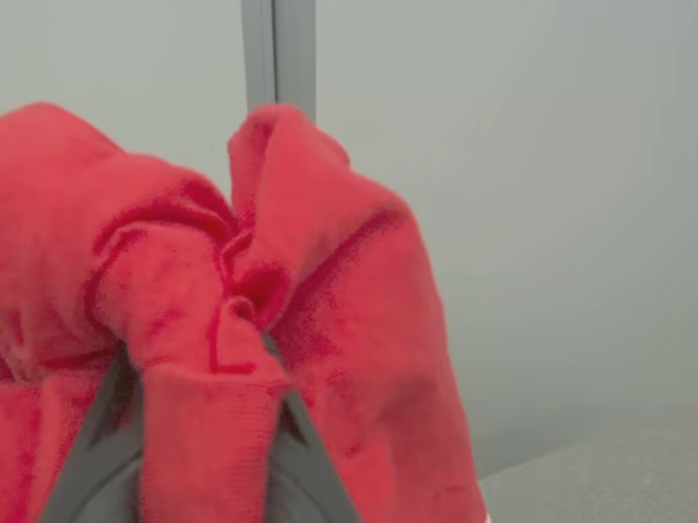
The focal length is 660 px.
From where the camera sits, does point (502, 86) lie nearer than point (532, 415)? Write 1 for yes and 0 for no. 1
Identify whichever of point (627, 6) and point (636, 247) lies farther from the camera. point (636, 247)
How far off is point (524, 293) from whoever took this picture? approx. 90.0cm
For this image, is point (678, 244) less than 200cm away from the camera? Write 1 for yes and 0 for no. 1
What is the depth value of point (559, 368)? approx. 99.0cm
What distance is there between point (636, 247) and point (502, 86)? approx. 34.1cm
